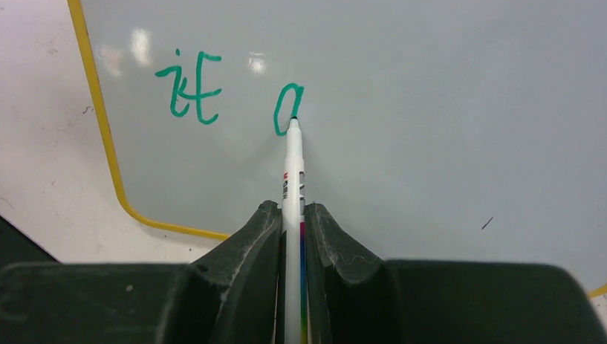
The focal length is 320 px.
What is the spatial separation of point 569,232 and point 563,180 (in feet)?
0.13

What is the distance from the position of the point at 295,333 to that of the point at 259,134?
113 mm

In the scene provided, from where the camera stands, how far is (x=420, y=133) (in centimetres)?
17.2

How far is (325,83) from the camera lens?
163mm

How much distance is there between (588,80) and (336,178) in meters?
0.13

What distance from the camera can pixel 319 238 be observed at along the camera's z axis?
9.5 centimetres

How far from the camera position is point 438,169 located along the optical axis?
7.17 inches

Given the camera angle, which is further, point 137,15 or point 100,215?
point 100,215

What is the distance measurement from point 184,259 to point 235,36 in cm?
17.3

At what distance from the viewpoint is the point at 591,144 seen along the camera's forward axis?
6.47 inches

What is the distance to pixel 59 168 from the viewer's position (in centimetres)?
26.8

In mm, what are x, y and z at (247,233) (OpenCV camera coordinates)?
(-17, 19, 99)

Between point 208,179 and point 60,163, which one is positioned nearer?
point 208,179

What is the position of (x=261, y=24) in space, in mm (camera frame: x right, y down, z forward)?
(-20, -70, 152)

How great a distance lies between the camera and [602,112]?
0.15 m

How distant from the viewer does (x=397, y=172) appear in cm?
18.6

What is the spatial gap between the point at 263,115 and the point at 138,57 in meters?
0.07

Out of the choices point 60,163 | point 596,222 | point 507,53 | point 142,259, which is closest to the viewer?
point 507,53

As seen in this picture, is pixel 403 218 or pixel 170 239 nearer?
pixel 403 218

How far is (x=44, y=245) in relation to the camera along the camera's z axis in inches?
9.66

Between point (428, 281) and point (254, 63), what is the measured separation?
0.15 m

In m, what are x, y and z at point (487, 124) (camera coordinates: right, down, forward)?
(0.094, -0.024, 0.165)

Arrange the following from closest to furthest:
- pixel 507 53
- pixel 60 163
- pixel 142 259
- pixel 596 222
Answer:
pixel 507 53 < pixel 596 222 < pixel 142 259 < pixel 60 163
